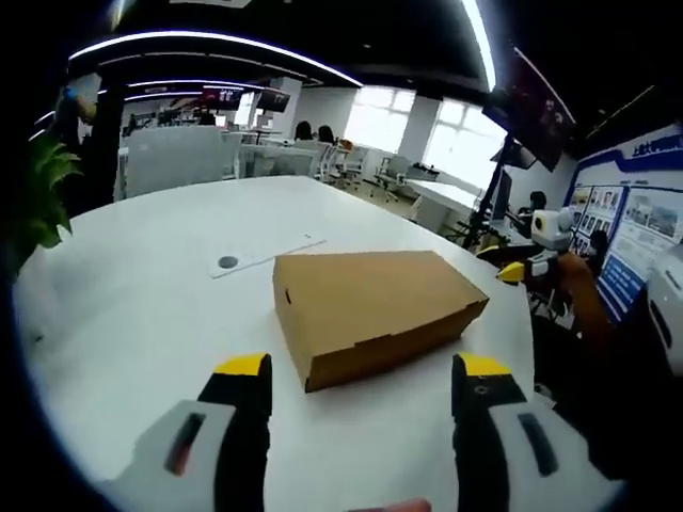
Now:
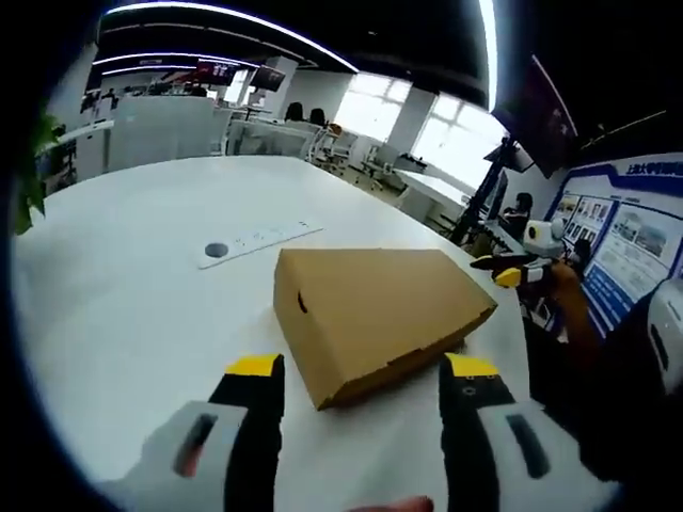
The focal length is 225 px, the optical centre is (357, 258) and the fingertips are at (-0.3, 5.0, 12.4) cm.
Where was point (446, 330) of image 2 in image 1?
[426, 319]
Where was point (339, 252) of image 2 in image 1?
[330, 255]
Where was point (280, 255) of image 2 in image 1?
[275, 261]
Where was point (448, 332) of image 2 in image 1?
[428, 321]
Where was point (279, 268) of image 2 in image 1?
[275, 273]
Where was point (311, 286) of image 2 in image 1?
[299, 285]
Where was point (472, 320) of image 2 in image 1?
[456, 311]
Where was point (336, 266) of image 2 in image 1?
[325, 267]
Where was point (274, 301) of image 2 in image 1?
[275, 304]
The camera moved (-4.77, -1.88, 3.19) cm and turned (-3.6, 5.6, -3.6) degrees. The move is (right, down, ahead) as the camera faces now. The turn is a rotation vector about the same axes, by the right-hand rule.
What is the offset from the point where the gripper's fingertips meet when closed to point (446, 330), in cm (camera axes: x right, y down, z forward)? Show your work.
Match in image 1: (426, 319)
Lens distortion: too large to triangulate
Depth by eye ≈ 22.6 cm
Right of the camera ≈ 9.9 cm
Down from the camera ≈ 8.0 cm
From the fingertips = (right, down, depth) - fingertips = (9.9, 8.0, 22.6) - (-0.3, 5.0, 12.4) = (10.2, 3.0, 10.2) cm
Would the fingertips close on that exact spot? no
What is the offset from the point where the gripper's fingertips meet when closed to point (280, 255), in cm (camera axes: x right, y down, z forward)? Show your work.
Match in image 1: (275, 261)
Lens distortion: small
Without the rotation = (275, 261) rotated by (3.6, -5.6, 3.6) degrees = (249, 241)
Disparity in x = 249 - 280 = -31 px
Pixels from centre = 249 - 357 = -108 px
Depth = (focal length × move right - pixels from centre × move ahead) / disparity = (225 × (-4.77) - (-108) × 3.19) / (-31) = (-1073.25 - (-344.52)) / (-31) = -728.73 / (-31) = 23.5 cm
Right of the camera ≈ -8.4 cm
Down from the camera ≈ -0.3 cm
From the fingertips = (right, down, depth) - fingertips = (-8.4, -0.3, 23.5) - (-0.3, 5.0, 12.4) = (-8.1, -5.3, 11.1) cm
Would the fingertips close on that exact spot? no
